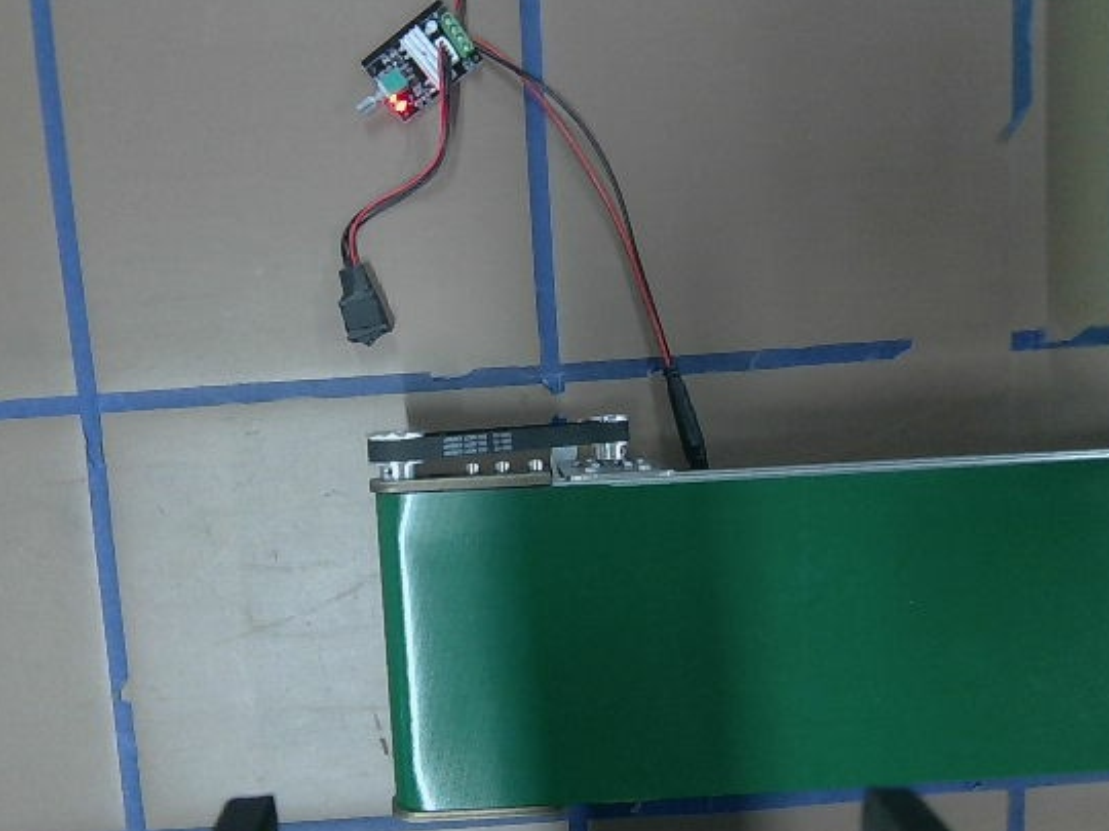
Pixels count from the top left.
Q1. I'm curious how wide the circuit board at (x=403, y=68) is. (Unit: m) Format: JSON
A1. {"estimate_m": 0.034}

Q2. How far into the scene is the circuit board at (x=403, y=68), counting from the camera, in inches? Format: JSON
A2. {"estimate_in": 18.4}

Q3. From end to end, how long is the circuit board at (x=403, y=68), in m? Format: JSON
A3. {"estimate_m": 0.054}

